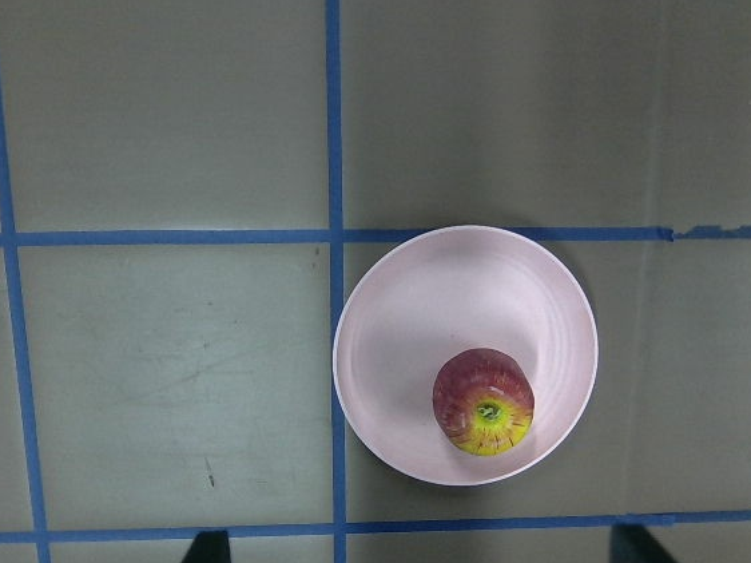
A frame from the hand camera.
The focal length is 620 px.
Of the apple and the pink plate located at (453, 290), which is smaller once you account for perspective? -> The apple
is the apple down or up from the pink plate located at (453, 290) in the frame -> Down
